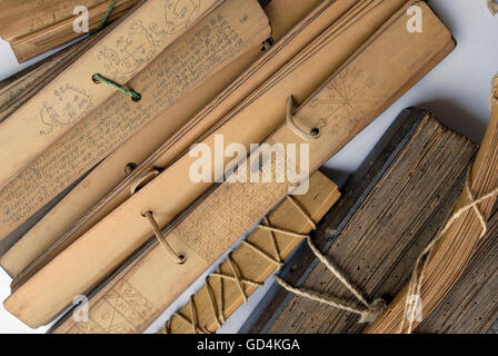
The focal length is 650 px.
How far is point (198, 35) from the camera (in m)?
0.600
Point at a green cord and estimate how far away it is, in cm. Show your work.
Pixel: (117, 87)
Opposite edges: (93, 75), (140, 98)
Apparent size = √((140 − 93)² + (98 − 75)²) = 52 px
Real size ≈ 4.8 cm
Distance from the camera = focal length × real size / apparent size = 650 × 4.8 / 52 = 60.0 cm
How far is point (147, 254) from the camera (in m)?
0.651
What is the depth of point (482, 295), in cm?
65.6
